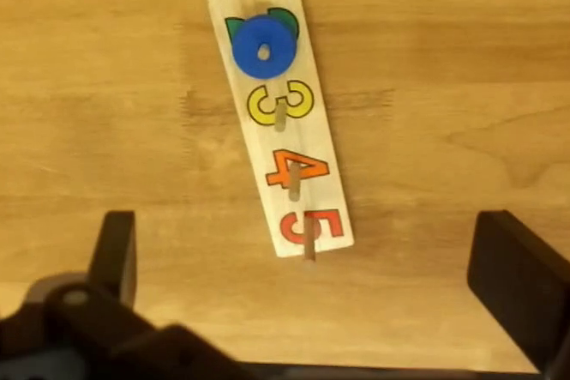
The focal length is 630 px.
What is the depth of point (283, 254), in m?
0.448
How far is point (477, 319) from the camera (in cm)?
45.3
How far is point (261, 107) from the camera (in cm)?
40.1
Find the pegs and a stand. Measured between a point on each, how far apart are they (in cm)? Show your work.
Pegs: at (294, 181), depth ≈ 41.6 cm
Stand: at (305, 136), depth ≈ 40.6 cm
Difference in the image plane ≈ 3.0 cm
Depth difference = 41.6 − 40.6 = 1.0 cm
Straight-line distance = √(difference in the image plane² + depth difference²) = √(3.0² + 1.0²) = 3.2 cm
